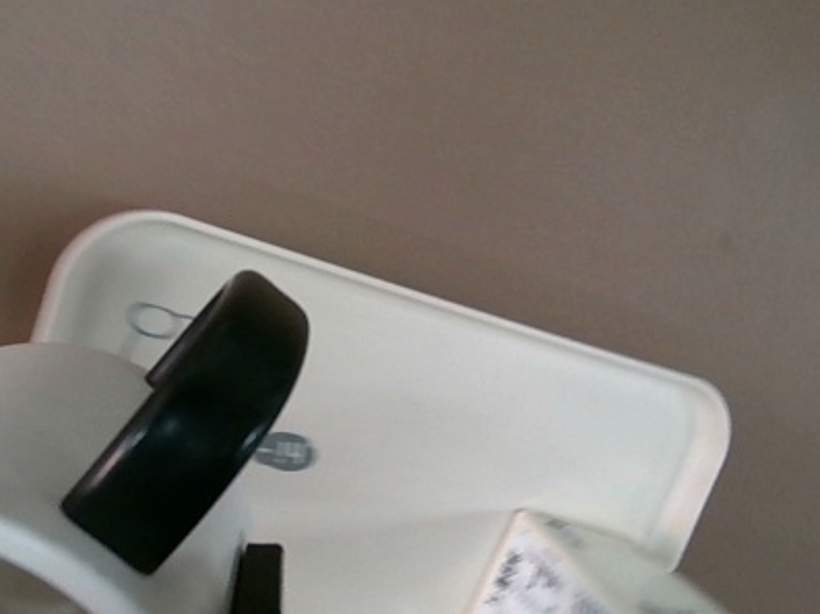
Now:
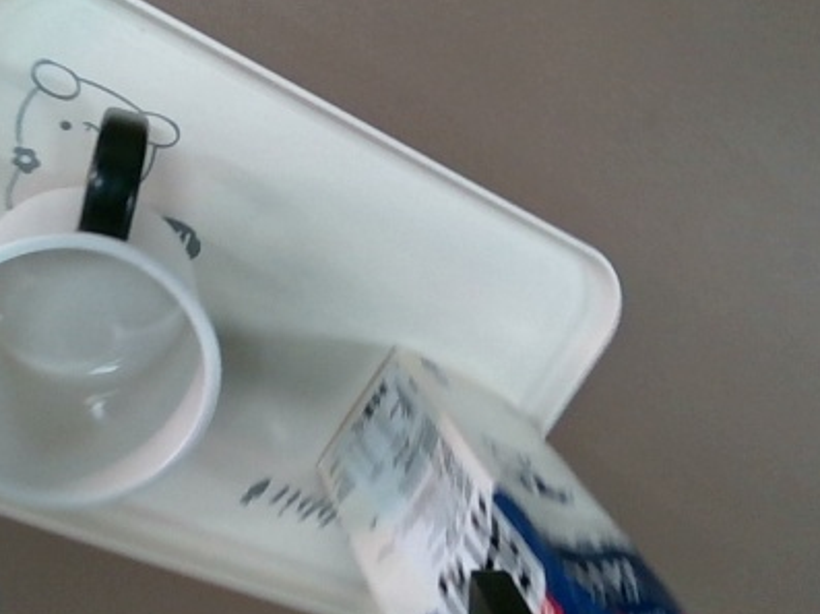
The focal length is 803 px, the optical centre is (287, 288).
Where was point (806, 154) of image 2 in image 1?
out of view
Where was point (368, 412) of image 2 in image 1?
[502, 583]
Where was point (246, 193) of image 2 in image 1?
[350, 390]
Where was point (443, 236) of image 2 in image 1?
[545, 393]
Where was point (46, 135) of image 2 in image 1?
hidden
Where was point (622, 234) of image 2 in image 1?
[715, 354]
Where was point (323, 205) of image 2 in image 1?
[426, 387]
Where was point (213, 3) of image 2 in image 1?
[296, 216]
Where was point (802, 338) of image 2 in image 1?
out of view
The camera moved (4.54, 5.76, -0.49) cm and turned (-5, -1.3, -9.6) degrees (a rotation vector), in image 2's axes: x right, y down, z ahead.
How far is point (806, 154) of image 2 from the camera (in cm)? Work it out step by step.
In image 1: out of view, so can't triangulate
Depth by eye ≈ 37.6 cm
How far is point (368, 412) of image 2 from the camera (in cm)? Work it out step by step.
In image 1: (502, 583)
Lens distortion: small
Without the rotation = (502, 583) rotated by (5, 1.3, 9.6) degrees = (470, 539)
Disparity in y = 539 - 412 = 127 px
Pixels from centre = 539 - 288 = 251 px
Depth = (focal length * move down - pixels from centre * move ahead) / disparity = (803 * 5.76 - 251 * (-0.49)) / 127 = (4625.28 - (-122.99)) / 127 = 4748.27 / 127 = 37.4 cm
